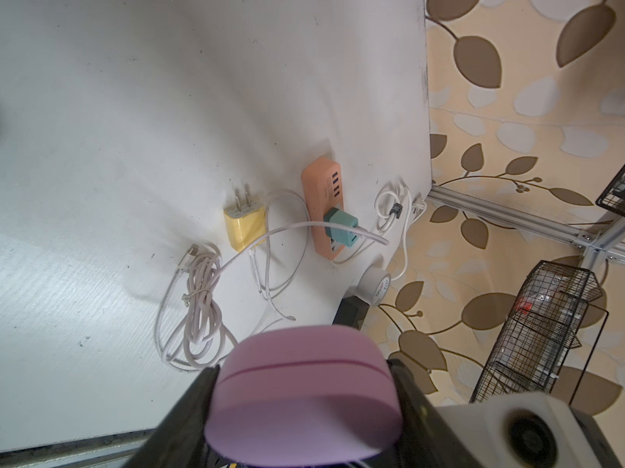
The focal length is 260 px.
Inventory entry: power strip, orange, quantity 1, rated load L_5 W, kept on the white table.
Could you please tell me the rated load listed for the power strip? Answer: The rated load listed for the power strip is L_5 W.
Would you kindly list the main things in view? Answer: There is a rounded pink case, a yellow charger, an orange power strip with a teal plug-in adapter, some white cables and black wire baskets.
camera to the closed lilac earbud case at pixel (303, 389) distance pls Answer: Approx. 0.071 meters
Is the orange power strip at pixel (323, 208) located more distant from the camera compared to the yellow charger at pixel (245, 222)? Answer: Yes
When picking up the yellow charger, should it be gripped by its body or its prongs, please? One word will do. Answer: Body
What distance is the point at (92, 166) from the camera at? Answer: Approx. 0.182 meters
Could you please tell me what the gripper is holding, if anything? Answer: A rounded pink case
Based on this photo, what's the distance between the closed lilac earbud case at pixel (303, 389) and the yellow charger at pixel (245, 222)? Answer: Approx. 0.222 meters
